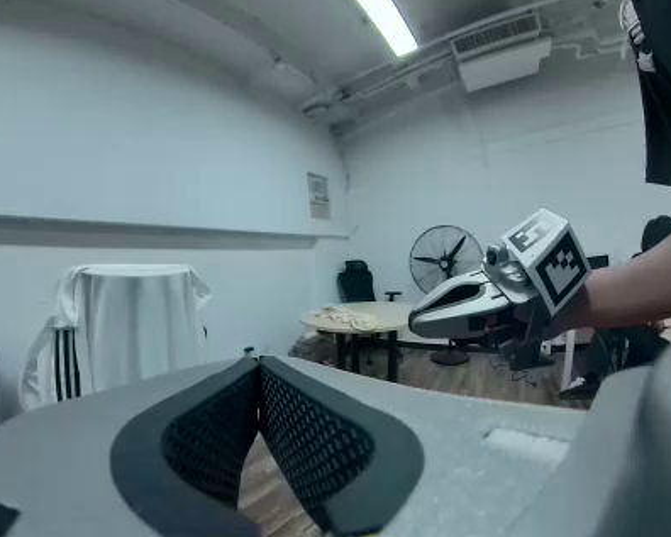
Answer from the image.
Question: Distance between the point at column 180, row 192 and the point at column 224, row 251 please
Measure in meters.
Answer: 0.59 metres

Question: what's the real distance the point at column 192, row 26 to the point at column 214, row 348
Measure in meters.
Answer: 2.65 metres

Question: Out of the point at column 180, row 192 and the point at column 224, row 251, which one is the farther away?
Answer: The point at column 224, row 251

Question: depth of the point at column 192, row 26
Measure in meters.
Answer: 1.26 metres

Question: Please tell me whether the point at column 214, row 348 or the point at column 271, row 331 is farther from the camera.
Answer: The point at column 271, row 331

